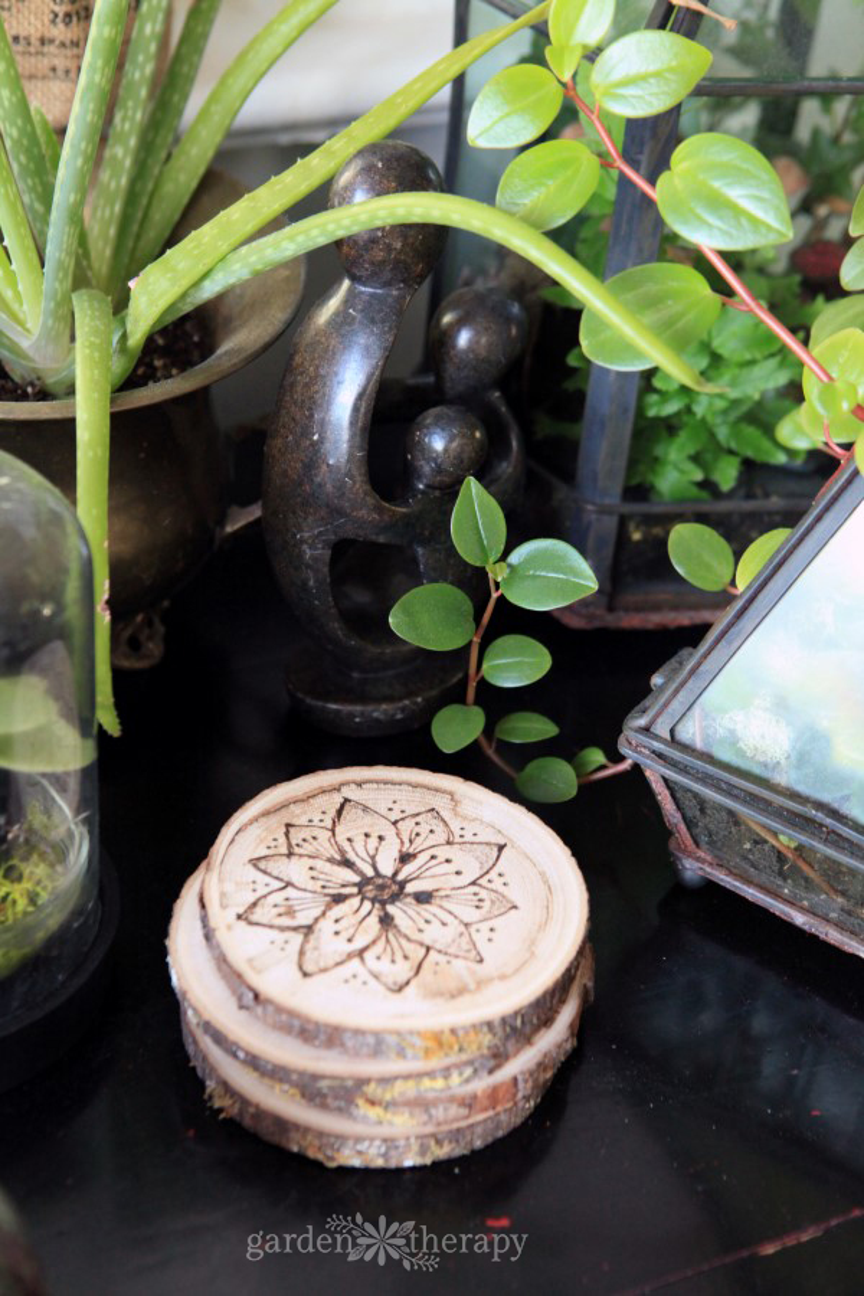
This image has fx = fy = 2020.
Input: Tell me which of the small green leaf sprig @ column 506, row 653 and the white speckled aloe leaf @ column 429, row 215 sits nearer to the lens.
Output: the white speckled aloe leaf
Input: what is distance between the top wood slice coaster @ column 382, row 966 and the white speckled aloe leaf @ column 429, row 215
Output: 199mm
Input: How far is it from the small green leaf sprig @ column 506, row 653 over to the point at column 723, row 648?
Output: 83mm
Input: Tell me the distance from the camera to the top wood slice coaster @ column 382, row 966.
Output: 522mm
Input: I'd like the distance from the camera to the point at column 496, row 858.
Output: 561mm
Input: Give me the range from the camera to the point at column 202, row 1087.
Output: 546mm
